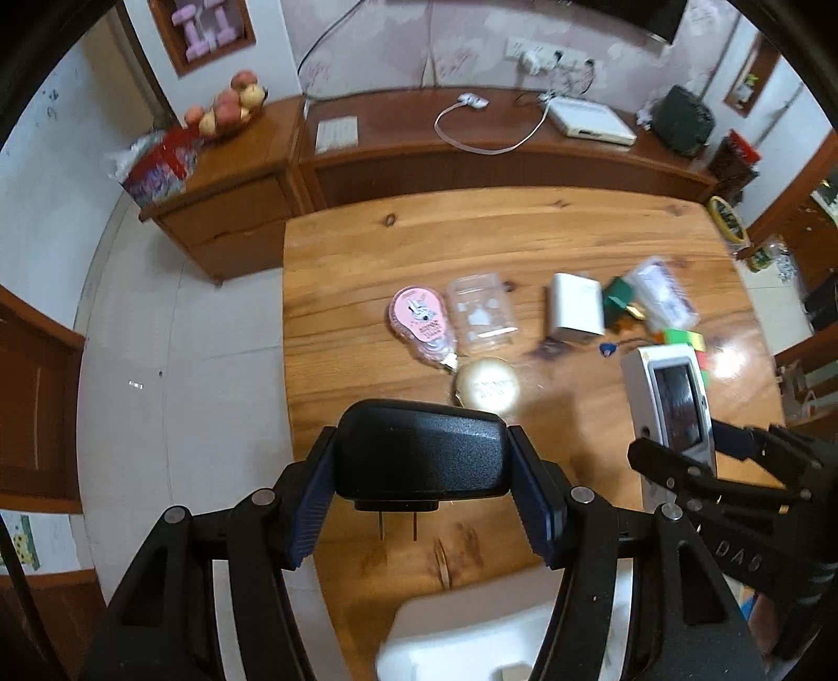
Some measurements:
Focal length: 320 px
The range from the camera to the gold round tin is 237 mm.
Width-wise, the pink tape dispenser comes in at 38 mm.
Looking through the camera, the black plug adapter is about 91 mm away.
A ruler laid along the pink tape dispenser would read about 68 mm.
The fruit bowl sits 546 mm from the camera.
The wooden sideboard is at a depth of 758 mm.
